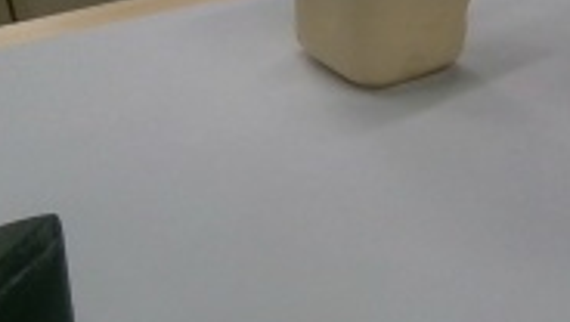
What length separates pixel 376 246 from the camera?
0.264 m

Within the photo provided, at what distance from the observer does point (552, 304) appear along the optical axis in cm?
23.4

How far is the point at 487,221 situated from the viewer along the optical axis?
276 millimetres

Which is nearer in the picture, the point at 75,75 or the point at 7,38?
the point at 75,75

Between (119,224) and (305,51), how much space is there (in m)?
0.189

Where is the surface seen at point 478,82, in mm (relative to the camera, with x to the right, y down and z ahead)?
(112, -45, 384)

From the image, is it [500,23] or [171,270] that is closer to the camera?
[171,270]

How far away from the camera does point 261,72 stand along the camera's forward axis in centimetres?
39.7

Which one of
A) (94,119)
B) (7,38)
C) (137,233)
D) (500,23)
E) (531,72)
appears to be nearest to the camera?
(137,233)

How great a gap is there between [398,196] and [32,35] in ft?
1.089

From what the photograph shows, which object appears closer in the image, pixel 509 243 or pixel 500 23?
pixel 509 243

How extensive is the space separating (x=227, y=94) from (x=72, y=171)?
0.100 meters

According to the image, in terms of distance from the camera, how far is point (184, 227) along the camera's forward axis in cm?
27.7

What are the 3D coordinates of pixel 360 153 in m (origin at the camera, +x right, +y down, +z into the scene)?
(0.037, -0.003, 0.323)

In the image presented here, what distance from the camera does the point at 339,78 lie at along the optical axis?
388 mm

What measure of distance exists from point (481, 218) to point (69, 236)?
169 millimetres

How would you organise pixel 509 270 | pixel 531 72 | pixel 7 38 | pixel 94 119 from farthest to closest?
pixel 7 38, pixel 531 72, pixel 94 119, pixel 509 270

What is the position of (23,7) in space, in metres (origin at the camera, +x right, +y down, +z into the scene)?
(-0.572, -0.334, 1.520)

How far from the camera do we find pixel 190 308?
238mm

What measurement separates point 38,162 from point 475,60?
255 millimetres

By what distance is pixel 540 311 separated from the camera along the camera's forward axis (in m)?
0.231

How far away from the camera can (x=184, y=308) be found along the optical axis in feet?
0.782

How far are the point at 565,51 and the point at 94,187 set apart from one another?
0.975ft
